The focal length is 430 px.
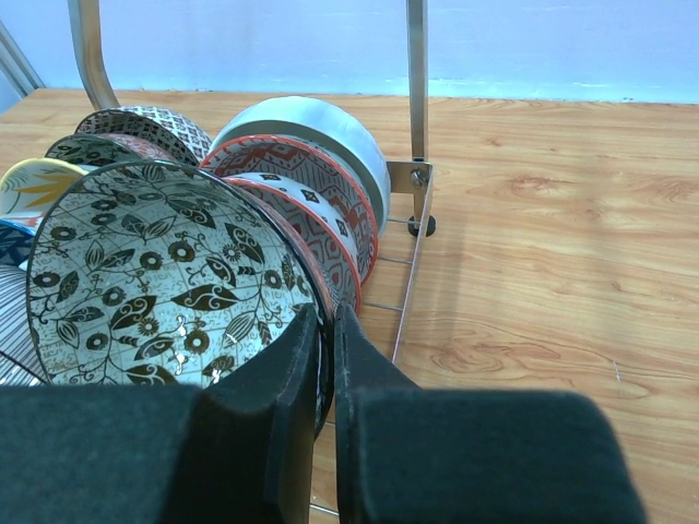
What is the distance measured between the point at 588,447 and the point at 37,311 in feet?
0.623

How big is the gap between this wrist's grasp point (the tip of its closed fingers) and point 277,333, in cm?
3.6

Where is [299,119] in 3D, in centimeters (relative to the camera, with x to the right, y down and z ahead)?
(-2.5, -7.5, 22.7)

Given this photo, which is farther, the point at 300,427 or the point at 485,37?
the point at 485,37

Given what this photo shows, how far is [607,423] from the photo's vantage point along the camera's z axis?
0.033 m

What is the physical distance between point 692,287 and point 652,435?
12.2 centimetres

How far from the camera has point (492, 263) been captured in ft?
1.099

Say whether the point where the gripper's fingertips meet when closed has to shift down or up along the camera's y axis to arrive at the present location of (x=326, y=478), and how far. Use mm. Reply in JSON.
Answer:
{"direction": "down", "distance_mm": 109}

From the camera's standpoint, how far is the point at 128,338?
177 millimetres

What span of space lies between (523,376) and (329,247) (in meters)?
0.162

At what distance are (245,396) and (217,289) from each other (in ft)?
0.385

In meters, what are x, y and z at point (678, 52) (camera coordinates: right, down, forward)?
(0.343, -0.213, 0.434)

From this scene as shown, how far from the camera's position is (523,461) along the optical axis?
30 mm

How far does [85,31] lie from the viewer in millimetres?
296

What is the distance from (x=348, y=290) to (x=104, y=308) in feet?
0.352

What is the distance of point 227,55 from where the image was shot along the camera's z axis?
1.893ft

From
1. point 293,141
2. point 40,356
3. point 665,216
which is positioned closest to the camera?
point 40,356

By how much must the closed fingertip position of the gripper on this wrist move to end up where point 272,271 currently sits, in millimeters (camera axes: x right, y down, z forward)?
(-24, -15, 24)

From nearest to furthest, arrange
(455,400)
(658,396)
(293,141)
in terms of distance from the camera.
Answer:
(455,400) < (293,141) < (658,396)

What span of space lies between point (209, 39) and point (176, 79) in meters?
0.095

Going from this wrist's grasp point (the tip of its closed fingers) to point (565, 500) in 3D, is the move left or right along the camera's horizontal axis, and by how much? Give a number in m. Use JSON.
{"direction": "right", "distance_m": 0.021}

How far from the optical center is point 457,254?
34.5cm

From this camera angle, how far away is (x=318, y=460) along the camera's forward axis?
0.833ft

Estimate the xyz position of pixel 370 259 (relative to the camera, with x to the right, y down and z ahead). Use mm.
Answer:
(14, 0, 246)

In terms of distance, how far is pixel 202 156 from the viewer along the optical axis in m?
0.280

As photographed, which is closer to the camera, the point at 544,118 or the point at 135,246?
the point at 135,246

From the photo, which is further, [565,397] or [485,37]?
[485,37]
